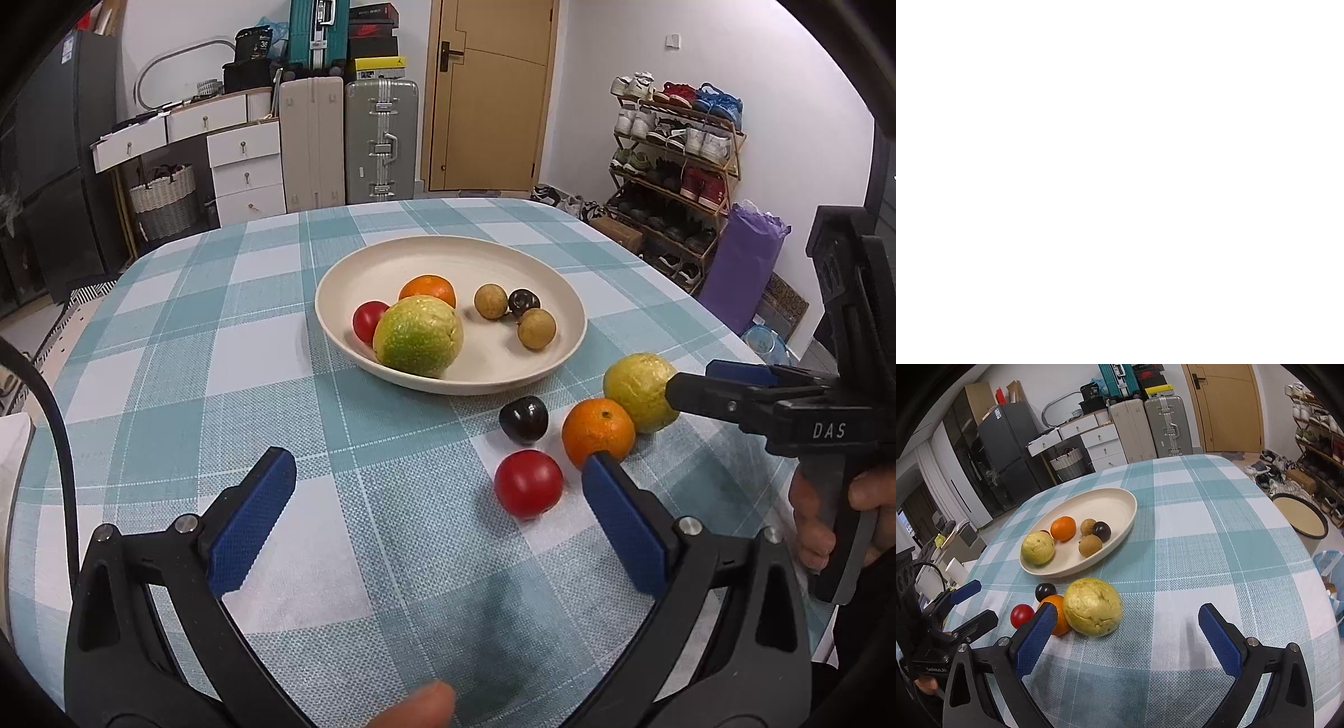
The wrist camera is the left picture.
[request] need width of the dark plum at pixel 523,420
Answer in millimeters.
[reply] about 31 mm
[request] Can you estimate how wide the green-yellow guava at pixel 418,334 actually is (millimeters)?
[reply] about 57 mm
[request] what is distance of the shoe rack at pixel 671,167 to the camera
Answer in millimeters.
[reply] about 1377 mm
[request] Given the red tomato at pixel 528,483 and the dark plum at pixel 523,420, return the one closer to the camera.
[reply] the red tomato
